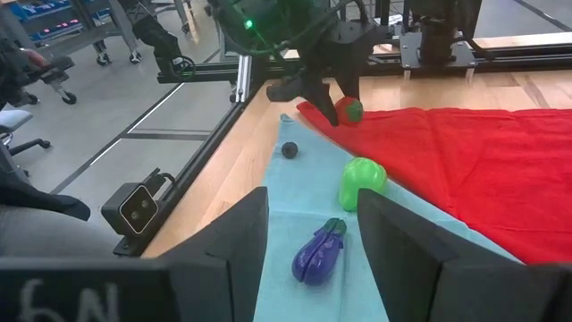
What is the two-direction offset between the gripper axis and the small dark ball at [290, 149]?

0.5 cm left, 7.6 cm down.

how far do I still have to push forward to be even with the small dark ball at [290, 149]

Roughly 29.6 cm.

